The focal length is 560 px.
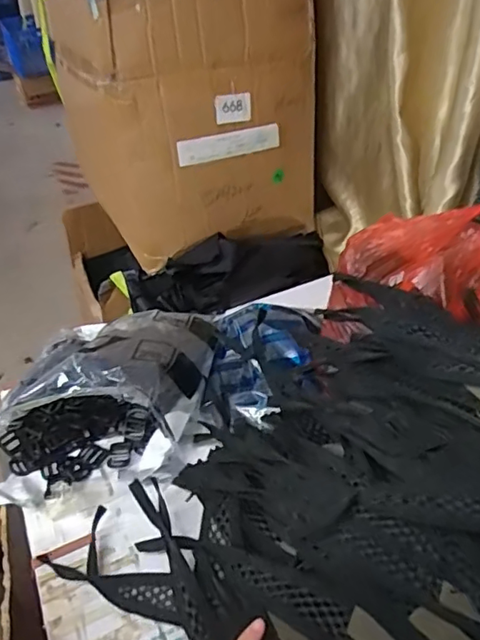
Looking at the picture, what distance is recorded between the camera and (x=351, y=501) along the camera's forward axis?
48.4 cm

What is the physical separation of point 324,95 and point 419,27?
26.5cm

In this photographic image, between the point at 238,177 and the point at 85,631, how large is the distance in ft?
2.690

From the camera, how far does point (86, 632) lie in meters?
0.503

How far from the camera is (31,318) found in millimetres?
2072

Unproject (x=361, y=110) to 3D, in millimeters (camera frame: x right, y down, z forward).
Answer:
(261, -451, 1182)

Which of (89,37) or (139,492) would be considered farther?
(89,37)

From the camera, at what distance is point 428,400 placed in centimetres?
50.5

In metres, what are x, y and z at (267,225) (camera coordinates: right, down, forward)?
(0.059, -0.206, 1.197)

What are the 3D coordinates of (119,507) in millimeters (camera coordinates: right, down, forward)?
(-124, 192, 586)

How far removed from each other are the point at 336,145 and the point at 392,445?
2.988 ft

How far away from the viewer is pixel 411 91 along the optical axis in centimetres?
104.6

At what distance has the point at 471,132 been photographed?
2.855 ft

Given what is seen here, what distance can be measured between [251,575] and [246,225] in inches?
31.77

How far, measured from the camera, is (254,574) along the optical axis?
48.8 cm

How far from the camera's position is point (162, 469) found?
0.610 meters

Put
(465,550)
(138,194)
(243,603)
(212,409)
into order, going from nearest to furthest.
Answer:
(465,550) → (243,603) → (212,409) → (138,194)

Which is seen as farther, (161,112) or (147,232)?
(147,232)

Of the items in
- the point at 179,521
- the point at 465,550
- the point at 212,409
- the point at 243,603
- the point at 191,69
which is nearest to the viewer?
the point at 465,550

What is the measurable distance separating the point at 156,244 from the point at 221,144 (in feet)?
0.904

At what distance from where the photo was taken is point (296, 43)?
1.009 meters

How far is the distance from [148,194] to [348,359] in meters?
0.663
